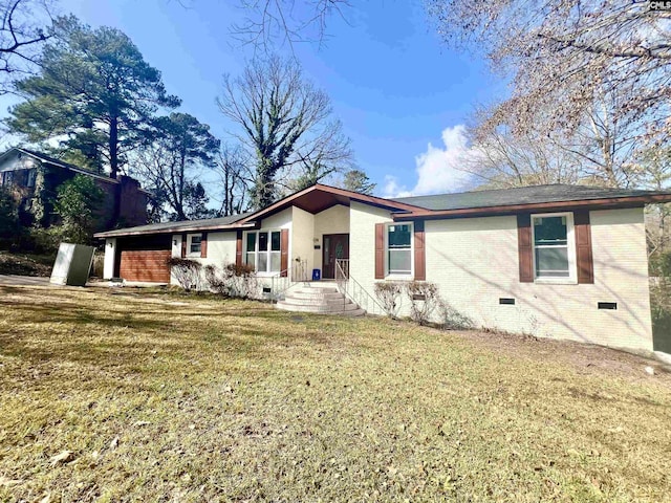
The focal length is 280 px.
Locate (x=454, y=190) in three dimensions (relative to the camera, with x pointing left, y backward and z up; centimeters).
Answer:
(-920, -2197, 474)

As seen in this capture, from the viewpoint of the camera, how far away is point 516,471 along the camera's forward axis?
2.34 metres

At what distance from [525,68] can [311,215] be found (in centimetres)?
894

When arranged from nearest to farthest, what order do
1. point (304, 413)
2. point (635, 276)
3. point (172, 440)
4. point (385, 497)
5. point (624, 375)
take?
point (385, 497), point (172, 440), point (304, 413), point (624, 375), point (635, 276)

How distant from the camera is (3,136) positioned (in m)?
20.8

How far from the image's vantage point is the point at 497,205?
788cm

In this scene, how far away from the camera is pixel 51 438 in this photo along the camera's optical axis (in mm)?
2387

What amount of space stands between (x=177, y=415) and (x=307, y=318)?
5.44m

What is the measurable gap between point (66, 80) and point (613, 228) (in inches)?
940

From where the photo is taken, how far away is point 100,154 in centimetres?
2409

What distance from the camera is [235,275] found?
40.2 feet

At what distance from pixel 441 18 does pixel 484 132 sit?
11.7 ft

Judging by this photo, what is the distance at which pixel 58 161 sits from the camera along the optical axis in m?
19.8

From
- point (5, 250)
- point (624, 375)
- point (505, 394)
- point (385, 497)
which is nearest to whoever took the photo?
point (385, 497)

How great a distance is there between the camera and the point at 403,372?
443cm

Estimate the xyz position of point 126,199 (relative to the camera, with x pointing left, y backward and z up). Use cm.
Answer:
(1697, -2306, 421)

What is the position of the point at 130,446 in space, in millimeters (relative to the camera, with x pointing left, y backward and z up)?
(1706, -2365, -1627)

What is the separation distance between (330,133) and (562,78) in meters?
17.9

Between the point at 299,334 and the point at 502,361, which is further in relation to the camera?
the point at 299,334

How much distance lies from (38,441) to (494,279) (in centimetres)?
900

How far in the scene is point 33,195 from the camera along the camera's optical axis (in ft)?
63.9

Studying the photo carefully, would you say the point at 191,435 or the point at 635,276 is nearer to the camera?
the point at 191,435

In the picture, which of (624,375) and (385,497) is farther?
(624,375)
